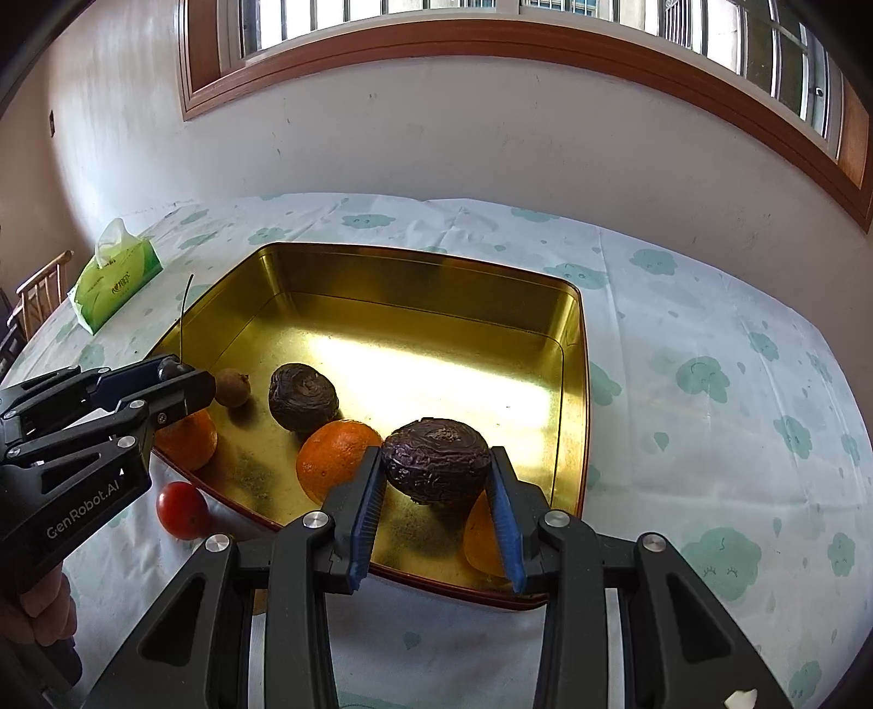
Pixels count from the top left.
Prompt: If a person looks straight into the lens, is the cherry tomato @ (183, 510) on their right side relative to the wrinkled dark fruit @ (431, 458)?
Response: Yes.

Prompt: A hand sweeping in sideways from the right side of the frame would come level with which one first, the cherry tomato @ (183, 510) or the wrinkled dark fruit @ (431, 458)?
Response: The wrinkled dark fruit.

